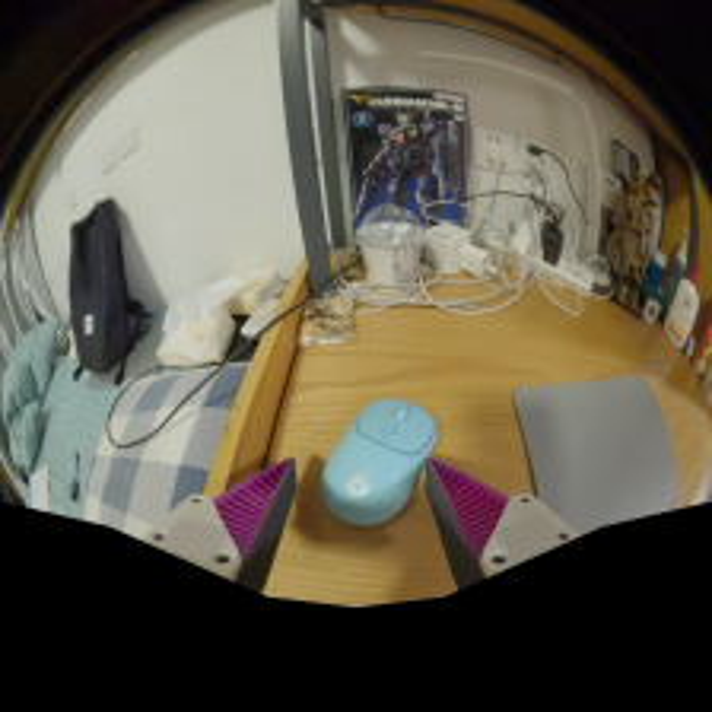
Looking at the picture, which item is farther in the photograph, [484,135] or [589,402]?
[484,135]

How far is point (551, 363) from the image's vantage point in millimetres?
184

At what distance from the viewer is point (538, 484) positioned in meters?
0.118

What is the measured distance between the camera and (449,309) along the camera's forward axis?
0.246 metres

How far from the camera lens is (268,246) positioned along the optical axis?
1.691 feet

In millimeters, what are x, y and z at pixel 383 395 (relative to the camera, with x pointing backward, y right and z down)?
(-187, 18, 27)

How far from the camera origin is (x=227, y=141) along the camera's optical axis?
357 mm

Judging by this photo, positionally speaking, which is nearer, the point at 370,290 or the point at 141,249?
the point at 370,290

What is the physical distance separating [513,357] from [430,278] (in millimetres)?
136

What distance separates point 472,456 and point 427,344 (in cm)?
9.8

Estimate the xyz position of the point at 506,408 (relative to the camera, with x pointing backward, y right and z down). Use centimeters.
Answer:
(-16.5, 10.1, 3.6)

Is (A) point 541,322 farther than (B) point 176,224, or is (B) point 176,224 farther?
(B) point 176,224

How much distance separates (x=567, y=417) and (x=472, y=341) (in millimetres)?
100

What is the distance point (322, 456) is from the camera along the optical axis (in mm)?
162

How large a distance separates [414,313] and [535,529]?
20.6 centimetres

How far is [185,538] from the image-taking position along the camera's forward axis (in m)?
0.065

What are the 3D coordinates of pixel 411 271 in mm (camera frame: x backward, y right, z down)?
(-294, 61, -92)

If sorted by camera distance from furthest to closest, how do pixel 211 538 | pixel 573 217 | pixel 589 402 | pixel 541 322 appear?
pixel 573 217, pixel 541 322, pixel 589 402, pixel 211 538

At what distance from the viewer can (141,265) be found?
546 mm

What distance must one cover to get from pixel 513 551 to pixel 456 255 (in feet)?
1.005

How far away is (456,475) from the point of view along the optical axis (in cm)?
12.1

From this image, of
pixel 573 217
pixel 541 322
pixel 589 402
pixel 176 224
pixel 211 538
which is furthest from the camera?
pixel 176 224

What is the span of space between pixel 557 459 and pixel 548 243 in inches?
12.74
